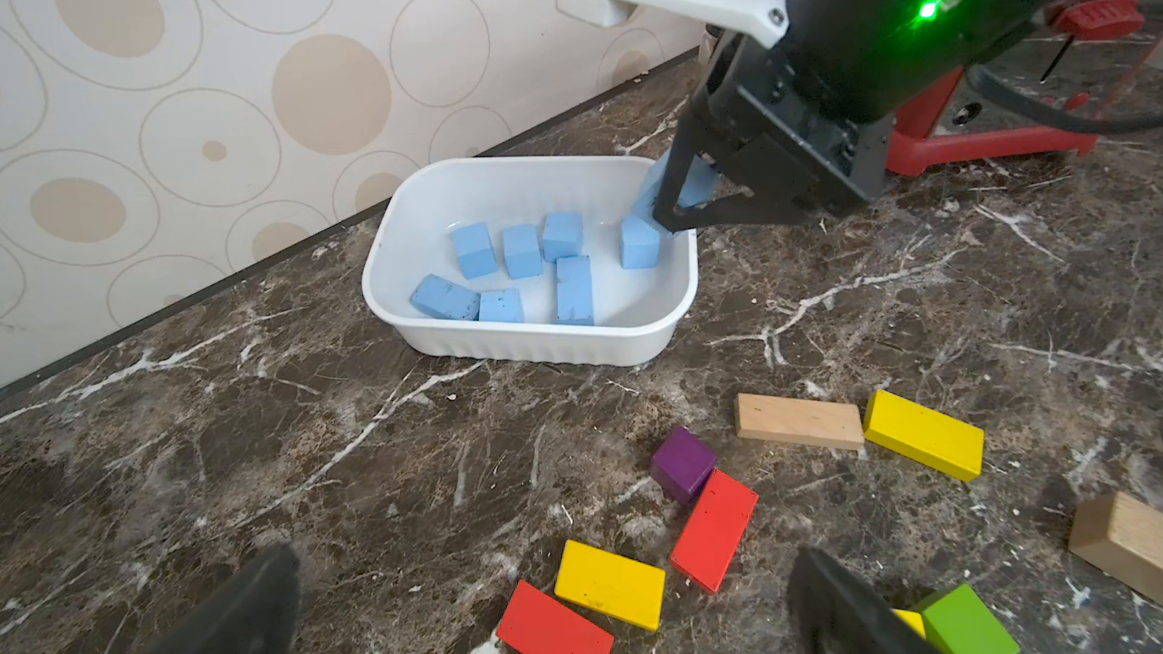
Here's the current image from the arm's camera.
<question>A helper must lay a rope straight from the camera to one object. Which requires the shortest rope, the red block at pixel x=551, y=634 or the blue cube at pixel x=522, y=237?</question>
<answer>the red block</answer>
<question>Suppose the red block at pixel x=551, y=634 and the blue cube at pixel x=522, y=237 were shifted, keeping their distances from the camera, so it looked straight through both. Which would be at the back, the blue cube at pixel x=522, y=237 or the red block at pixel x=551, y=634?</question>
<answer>the blue cube</answer>
